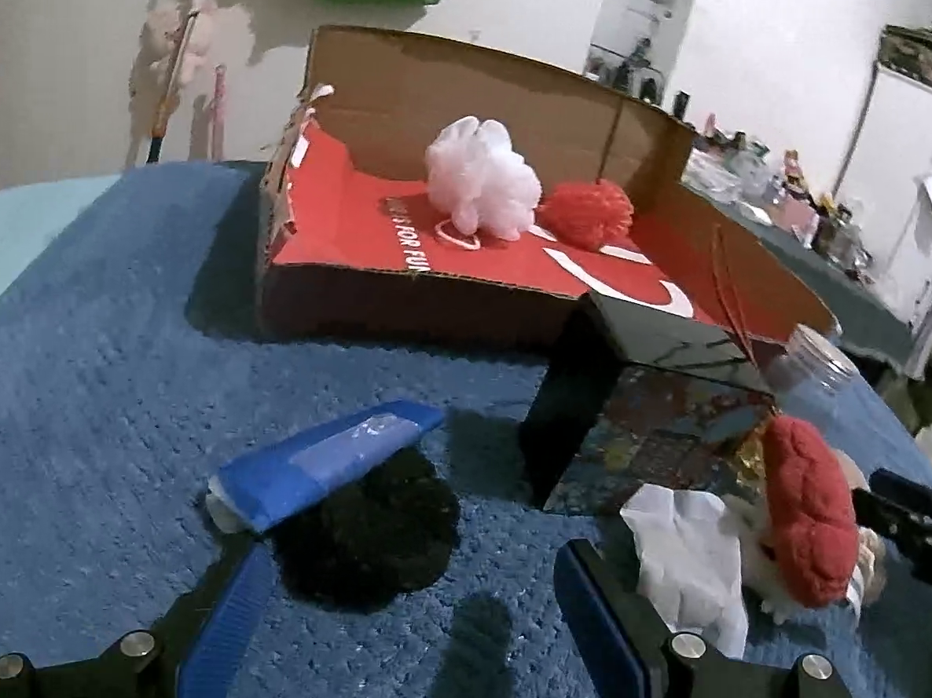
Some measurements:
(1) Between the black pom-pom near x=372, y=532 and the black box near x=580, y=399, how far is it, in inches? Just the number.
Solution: 2.9
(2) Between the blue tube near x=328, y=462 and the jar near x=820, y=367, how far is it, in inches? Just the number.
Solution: 7.9
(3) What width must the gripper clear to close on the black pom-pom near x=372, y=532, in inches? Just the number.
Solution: 1.4
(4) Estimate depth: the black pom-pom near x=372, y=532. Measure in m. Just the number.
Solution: 0.129
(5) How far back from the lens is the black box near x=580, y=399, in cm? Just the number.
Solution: 14.0
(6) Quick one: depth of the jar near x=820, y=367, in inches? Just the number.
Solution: 6.0
